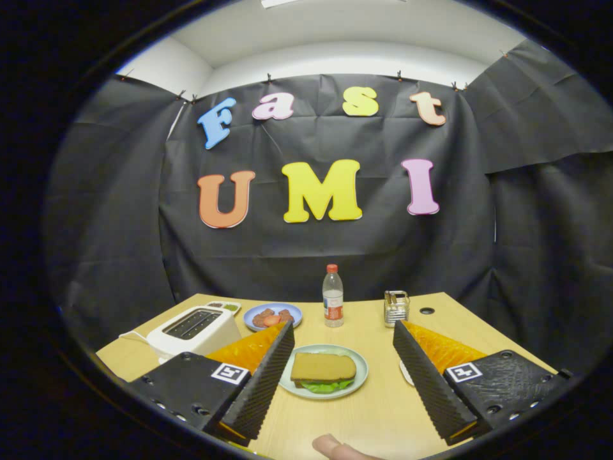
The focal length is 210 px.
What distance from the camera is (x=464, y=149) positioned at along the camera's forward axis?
0.75 m

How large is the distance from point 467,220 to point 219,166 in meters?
1.30

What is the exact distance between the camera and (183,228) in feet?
3.16

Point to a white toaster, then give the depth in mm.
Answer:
(194, 328), 312 mm

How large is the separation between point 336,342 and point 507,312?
85.9 centimetres

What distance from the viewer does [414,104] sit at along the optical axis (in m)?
0.82

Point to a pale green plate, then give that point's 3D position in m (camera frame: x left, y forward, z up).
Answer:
[354, 386], at (-0.069, 0.280, -0.352)

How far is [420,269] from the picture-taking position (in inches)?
34.53

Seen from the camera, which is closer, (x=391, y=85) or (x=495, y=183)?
(x=495, y=183)

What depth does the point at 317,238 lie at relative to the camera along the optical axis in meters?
0.94

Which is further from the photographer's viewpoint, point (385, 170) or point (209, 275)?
point (209, 275)

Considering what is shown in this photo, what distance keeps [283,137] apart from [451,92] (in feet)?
3.53

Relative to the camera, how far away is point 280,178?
0.94 metres

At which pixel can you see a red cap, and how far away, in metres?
[332, 268], 0.583 metres

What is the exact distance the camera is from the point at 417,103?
0.80m

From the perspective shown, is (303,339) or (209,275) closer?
(303,339)

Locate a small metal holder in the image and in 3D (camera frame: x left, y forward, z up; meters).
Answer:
(396, 307), at (-0.263, 0.537, -0.273)

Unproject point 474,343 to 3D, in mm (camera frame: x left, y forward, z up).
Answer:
(-421, 318, -355)

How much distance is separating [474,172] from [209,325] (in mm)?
1241

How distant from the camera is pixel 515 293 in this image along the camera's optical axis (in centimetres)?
50.9

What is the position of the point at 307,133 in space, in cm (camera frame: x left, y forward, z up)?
(1.9, 91.3, 54.5)

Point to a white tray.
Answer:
(405, 374)
